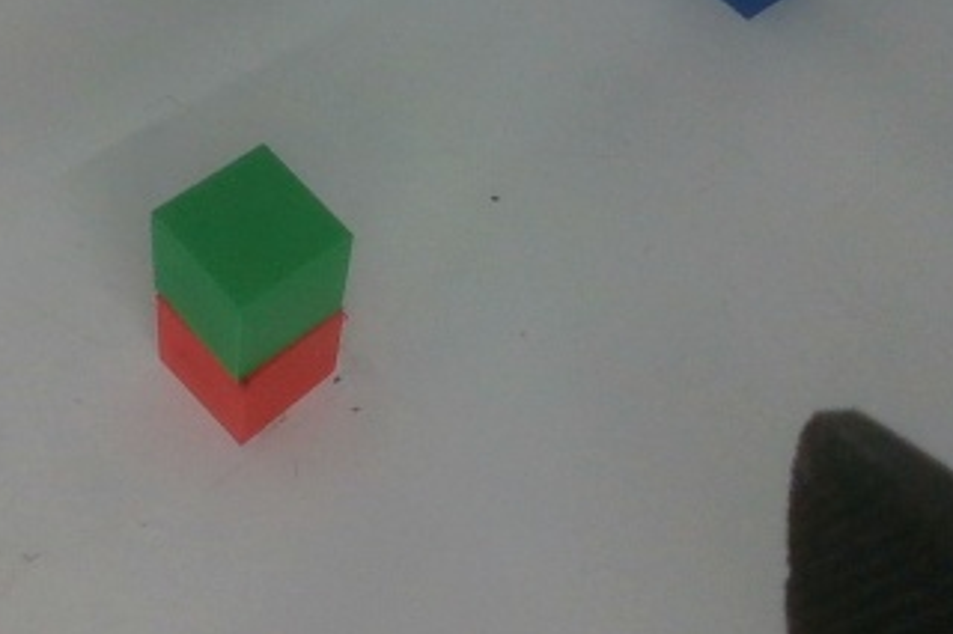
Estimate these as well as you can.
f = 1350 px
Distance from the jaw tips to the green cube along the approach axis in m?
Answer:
0.312 metres
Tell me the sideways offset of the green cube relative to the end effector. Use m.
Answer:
left: 0.031 metres
